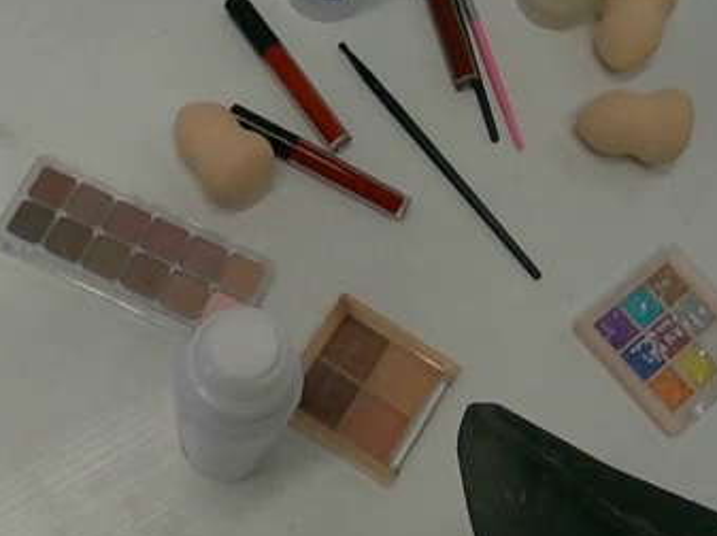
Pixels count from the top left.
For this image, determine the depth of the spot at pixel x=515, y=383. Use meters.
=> 0.410 metres
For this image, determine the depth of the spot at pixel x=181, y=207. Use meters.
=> 0.410 metres
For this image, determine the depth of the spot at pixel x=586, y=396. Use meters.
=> 0.415 metres
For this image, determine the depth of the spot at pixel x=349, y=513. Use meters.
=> 0.372 metres
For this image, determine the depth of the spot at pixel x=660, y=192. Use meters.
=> 0.464 metres
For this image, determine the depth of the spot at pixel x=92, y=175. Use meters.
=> 0.407 metres
